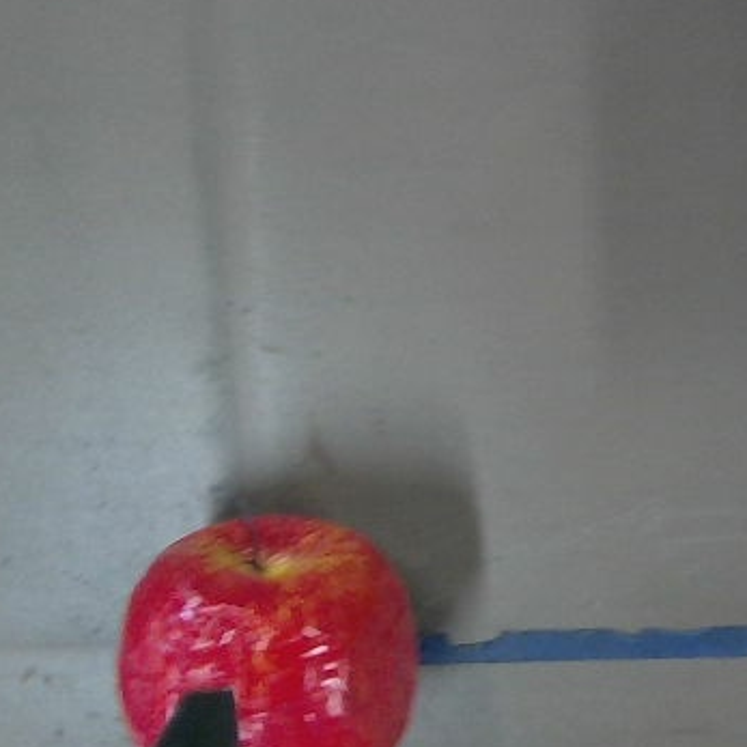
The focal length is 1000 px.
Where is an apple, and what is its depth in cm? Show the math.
Location: (283, 610)
Edge pixels: (119, 673), (416, 673)
Size in the image = 416 - 119 = 297 px
True size ≈ 7.5 cm
Distance = focal length · true size / size in the image = 1000 · 7.5 / 297 = 25.3 cm
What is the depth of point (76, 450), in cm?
30.1
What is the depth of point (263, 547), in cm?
25.1
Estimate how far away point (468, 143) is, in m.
0.284
